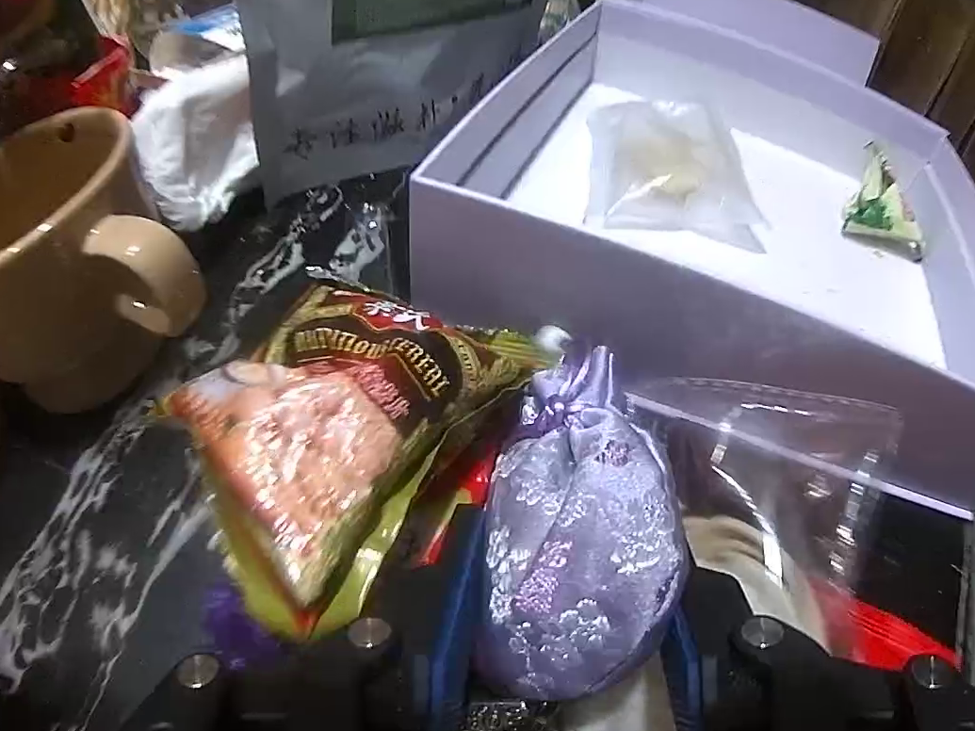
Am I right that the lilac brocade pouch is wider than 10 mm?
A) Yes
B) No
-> A
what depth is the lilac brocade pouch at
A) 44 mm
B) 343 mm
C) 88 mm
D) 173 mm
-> C
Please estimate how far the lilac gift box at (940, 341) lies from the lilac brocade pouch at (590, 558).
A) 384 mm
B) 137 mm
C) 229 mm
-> C
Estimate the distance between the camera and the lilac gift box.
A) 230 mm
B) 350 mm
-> A
